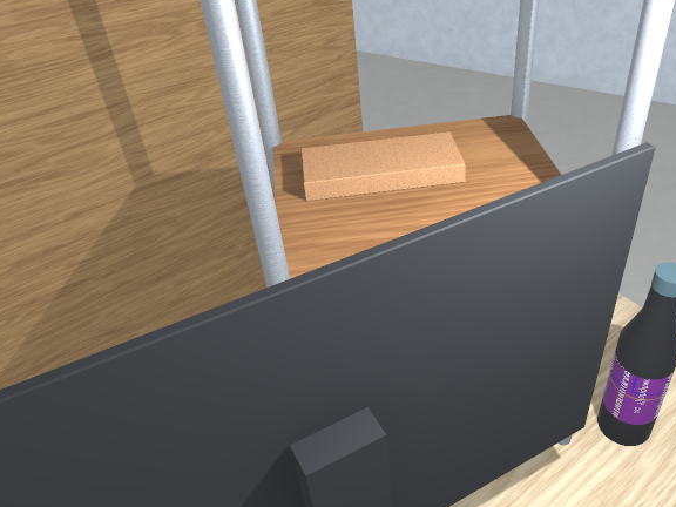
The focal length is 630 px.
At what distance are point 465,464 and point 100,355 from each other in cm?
33.4

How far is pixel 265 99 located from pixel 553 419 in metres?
0.415

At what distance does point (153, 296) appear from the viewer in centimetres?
119.4

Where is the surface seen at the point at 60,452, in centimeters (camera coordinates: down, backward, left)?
(9.6, -32.0, 13.3)

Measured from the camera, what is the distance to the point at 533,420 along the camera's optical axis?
53.7 centimetres

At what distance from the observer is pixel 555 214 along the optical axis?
39.1cm

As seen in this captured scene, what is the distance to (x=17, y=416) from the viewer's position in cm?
29.8

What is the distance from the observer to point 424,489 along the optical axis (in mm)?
514

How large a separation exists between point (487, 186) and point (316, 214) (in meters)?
0.163

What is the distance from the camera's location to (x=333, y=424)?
40.4 centimetres

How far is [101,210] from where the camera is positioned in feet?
3.468

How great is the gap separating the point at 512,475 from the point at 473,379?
0.267m

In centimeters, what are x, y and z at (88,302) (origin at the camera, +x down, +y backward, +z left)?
(8.3, -112.6, 41.9)

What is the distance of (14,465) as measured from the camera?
0.313 metres

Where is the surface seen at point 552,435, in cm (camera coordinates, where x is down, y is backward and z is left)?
(17.2, -57.3, -20.2)

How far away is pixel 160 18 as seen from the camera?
960 mm
